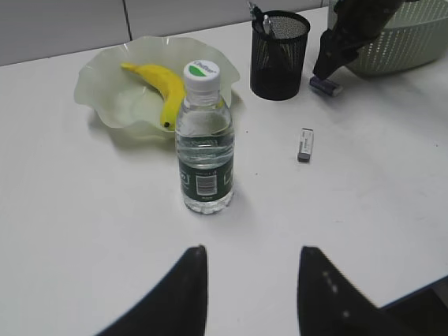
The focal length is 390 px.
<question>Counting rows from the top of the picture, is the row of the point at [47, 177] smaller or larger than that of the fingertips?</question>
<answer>Smaller.</answer>
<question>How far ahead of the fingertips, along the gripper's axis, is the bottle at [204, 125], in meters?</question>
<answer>0.239m.</answer>
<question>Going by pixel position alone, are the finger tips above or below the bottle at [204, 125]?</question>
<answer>Below.</answer>
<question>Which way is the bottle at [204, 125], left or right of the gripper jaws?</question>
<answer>Left.</answer>
